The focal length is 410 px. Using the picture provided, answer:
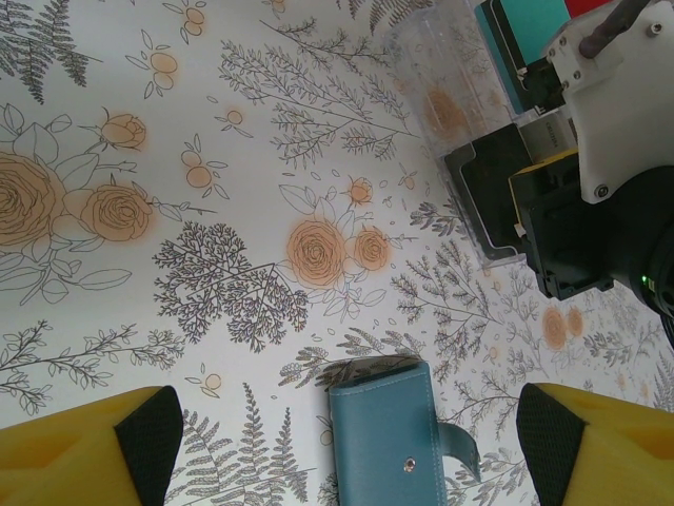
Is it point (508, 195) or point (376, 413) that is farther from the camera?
point (508, 195)

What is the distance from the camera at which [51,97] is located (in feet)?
0.584

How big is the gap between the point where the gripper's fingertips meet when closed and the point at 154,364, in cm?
12.6

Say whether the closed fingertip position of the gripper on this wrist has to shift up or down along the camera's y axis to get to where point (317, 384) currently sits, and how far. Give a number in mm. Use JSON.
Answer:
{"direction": "down", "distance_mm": 39}

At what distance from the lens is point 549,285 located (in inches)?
8.53

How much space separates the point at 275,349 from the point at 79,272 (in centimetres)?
9.9

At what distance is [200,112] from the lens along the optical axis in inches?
8.52

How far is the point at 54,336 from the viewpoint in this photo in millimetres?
165

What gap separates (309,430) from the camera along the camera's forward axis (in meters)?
0.222

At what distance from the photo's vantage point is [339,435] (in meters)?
0.217

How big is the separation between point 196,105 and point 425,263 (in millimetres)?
180

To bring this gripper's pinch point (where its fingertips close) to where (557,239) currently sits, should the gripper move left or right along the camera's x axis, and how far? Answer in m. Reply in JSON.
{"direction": "right", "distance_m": 0.104}

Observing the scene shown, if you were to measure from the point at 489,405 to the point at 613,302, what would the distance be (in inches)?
10.01

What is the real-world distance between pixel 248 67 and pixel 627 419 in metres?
0.239

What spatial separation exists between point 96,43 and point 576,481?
24.2cm

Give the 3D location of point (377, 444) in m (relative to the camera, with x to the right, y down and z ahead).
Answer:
(0.020, 0.106, 0.226)

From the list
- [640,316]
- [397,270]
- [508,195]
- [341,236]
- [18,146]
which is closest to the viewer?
[18,146]

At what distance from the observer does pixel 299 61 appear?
10.23 inches

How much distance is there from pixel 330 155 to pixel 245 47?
79mm

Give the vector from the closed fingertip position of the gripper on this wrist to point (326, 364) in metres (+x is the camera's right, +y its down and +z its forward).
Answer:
(-0.010, 0.029, 0.141)

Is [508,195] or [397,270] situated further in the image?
[508,195]

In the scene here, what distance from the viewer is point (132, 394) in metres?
0.085

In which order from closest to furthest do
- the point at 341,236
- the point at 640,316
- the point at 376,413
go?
the point at 376,413, the point at 341,236, the point at 640,316

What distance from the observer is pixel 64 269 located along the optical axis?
0.560 ft

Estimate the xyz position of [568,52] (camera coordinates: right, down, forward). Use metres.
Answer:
(0.090, -0.080, 0.161)

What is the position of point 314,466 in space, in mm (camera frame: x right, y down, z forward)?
(-14, 115, 220)
